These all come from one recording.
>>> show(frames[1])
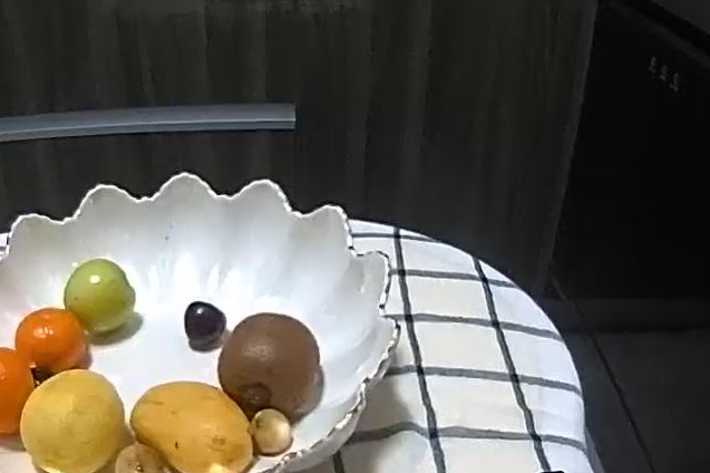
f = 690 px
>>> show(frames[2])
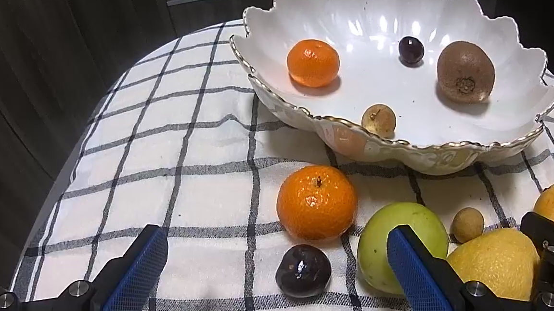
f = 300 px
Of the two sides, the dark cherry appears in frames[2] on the right.
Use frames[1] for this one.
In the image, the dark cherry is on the left.
